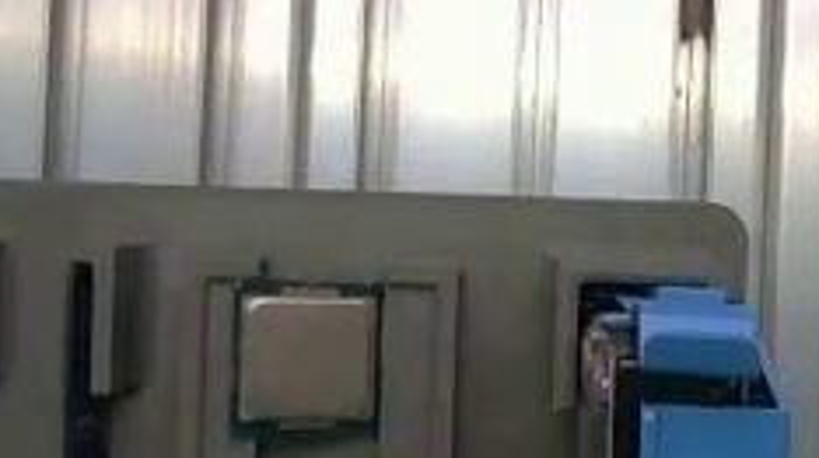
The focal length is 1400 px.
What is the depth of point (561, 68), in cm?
35.5
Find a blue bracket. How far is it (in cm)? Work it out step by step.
Pixel: (715, 456)
Endpoints: (640, 444), (790, 443)
Size in pixels = √((790 − 640)² + (444 − 443)²) = 150 px
Physical size ≈ 2.1 cm
Depth = focal length × physical size ÷ size in pixels = 1400 × 2.1 ÷ 150 = 19.6 cm
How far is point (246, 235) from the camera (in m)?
0.34
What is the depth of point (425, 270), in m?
0.34
